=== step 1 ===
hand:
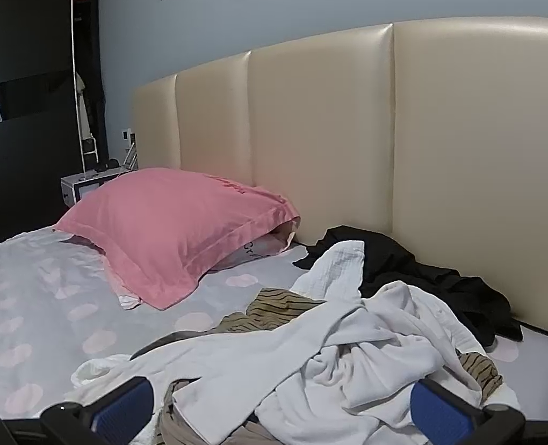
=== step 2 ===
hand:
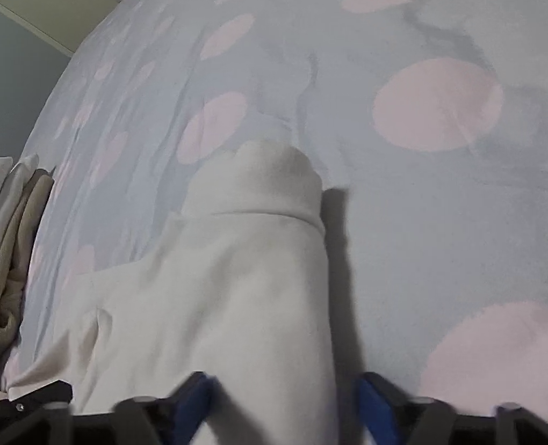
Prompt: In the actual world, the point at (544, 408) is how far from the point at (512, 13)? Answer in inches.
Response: 8.5 in.

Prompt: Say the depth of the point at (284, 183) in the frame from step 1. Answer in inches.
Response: 41.3 in.

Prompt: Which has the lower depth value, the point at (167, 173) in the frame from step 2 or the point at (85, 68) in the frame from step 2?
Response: The point at (167, 173) in the frame from step 2.

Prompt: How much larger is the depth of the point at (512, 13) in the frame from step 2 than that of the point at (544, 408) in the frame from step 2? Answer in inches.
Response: 3.4 in.

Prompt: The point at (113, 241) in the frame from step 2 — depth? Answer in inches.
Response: 12.7 in.

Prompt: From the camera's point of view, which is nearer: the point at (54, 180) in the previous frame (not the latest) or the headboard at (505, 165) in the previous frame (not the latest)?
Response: The headboard at (505, 165) in the previous frame (not the latest).

